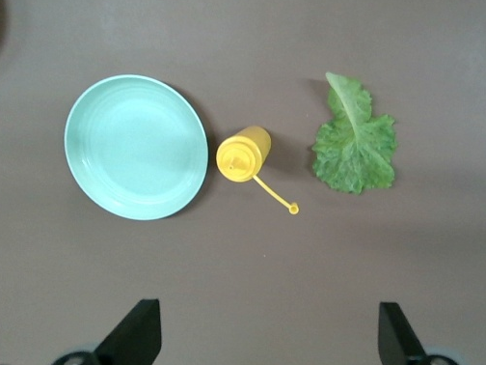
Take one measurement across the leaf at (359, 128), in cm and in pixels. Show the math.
Physical size ≈ 13.9 cm
Opposite edges: (348, 191), (367, 91)
Size in pixels = √((367 − 348)² + (191 − 91)²) = 102 px
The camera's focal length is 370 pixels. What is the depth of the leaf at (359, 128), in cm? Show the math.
Depth = focal length × physical size / size in pixels = 370 × 13.9 / 102 = 50.4 cm
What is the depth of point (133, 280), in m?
0.58
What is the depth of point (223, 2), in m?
0.48
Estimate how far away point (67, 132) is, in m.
0.50
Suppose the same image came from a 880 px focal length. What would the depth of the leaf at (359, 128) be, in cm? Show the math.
Depth = focal length × physical size / size in pixels = 880 × 13.9 / 102 = 119.9 cm
